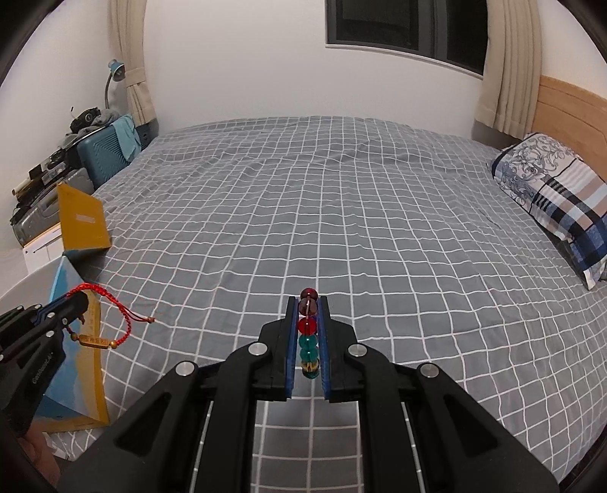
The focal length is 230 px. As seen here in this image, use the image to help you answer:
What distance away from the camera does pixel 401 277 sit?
34.9 cm

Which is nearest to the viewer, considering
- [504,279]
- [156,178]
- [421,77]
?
[504,279]

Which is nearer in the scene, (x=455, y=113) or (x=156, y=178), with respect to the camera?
(x=156, y=178)

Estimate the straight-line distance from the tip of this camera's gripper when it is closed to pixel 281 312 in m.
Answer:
0.184

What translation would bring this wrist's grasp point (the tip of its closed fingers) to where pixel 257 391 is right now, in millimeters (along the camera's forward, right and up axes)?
(-69, -17, -7)

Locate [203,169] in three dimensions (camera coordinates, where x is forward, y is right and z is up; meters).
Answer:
(0.722, -0.373, 0.269)

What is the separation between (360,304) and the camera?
314 mm

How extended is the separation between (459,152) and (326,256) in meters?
0.828

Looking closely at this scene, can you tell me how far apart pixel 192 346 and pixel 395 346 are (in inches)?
10.24

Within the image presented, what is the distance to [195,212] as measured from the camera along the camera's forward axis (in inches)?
20.21

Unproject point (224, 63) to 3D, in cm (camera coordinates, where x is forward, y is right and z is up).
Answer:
(80.8, -41.4, 87.8)

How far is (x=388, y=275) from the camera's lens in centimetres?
35.4

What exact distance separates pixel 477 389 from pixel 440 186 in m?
0.597

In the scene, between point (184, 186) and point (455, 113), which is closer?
point (184, 186)

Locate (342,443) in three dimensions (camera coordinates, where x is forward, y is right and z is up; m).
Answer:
(0.176, 0.033, -0.202)

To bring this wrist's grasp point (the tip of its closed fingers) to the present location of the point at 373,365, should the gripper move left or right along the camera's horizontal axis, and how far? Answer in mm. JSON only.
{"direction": "right", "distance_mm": 19}

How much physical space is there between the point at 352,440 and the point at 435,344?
16.3 cm

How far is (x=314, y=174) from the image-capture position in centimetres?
66.6

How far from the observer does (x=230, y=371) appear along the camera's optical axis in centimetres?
6.1

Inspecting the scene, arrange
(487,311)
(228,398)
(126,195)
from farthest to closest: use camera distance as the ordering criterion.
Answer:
(126,195) → (487,311) → (228,398)

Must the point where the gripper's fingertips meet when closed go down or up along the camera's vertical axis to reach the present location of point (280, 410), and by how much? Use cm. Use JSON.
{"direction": "down", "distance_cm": 14.0}

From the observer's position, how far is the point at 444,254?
0.391 m

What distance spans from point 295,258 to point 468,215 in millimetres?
463

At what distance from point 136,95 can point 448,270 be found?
147.4 cm

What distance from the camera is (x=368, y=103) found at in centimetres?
91.3

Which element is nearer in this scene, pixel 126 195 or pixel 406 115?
pixel 126 195

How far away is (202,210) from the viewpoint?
517 mm
